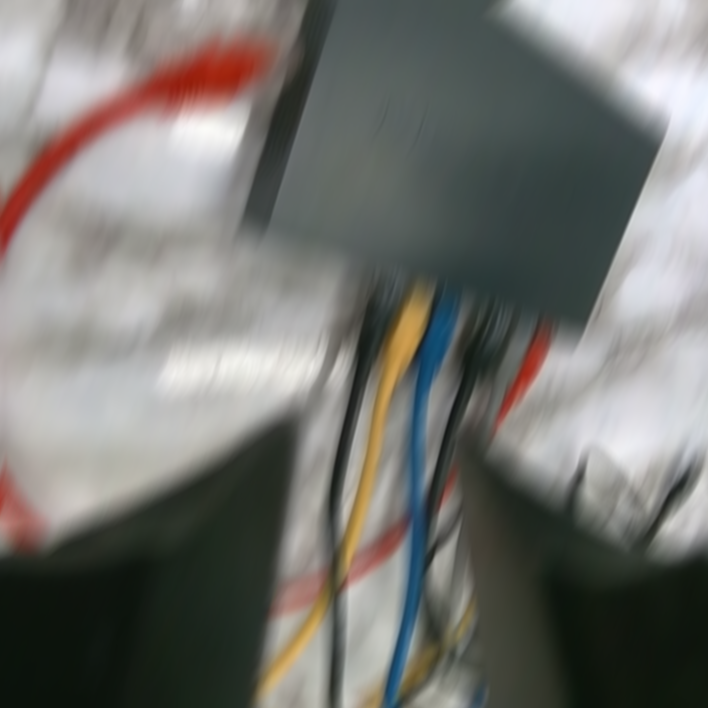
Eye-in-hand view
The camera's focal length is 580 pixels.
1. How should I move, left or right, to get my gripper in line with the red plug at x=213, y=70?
left
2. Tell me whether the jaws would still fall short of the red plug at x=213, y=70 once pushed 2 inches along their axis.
yes
